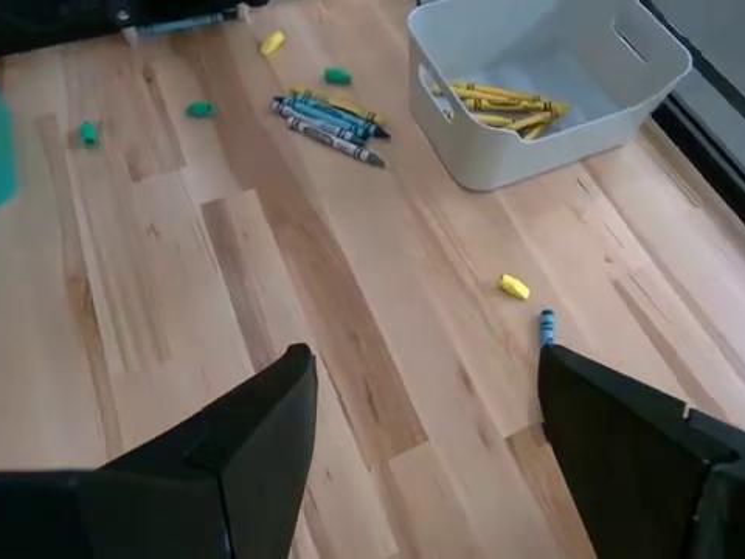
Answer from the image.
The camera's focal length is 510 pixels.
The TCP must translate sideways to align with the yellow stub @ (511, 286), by 8 cm right.
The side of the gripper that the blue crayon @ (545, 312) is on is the right.
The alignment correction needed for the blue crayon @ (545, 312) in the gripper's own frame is 10 cm right and 9 cm down.
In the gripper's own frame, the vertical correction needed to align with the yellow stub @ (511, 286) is 8 cm down.
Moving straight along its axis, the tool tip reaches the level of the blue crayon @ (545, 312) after 24 cm.
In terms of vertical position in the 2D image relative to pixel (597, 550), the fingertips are further up.
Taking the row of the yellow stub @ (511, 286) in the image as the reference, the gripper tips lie below it.
